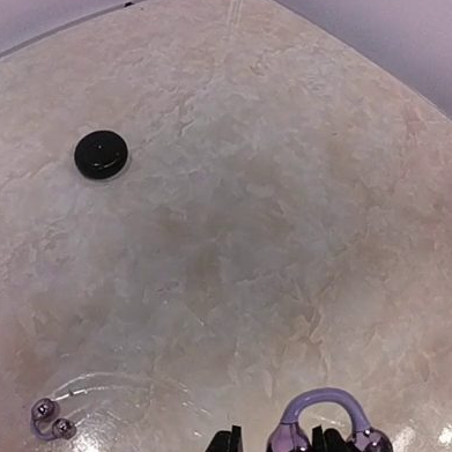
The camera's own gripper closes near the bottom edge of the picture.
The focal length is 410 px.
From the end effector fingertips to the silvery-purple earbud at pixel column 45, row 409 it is 21 cm.
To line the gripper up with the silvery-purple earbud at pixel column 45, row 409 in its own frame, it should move 15 cm left and 11 cm down.
